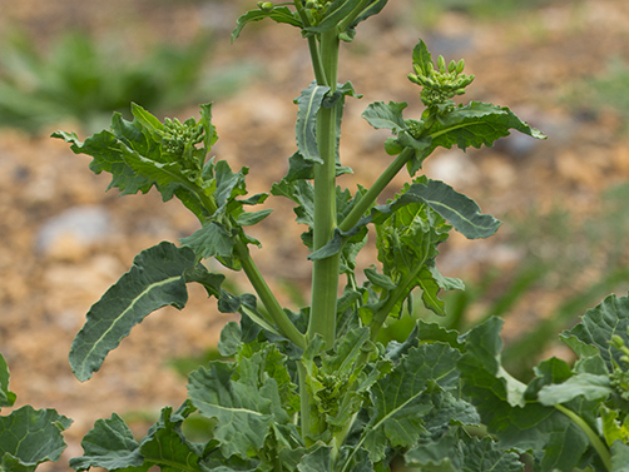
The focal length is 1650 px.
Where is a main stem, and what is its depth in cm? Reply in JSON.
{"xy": [325, 195], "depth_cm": 78.2}
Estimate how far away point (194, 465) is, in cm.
78.8
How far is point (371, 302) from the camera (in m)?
0.814
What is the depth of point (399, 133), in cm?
76.0
